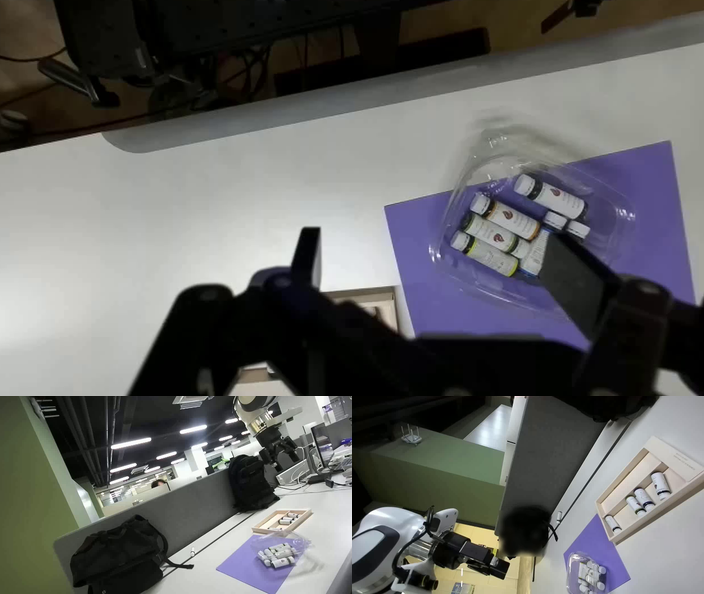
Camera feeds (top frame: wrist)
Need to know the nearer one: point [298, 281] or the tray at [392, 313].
point [298, 281]
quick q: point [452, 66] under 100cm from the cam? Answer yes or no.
yes
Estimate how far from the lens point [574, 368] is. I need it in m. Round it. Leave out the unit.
0.08
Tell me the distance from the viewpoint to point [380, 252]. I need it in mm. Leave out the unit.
506
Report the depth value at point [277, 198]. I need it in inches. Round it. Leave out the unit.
20
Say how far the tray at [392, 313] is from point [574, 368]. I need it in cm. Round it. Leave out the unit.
43
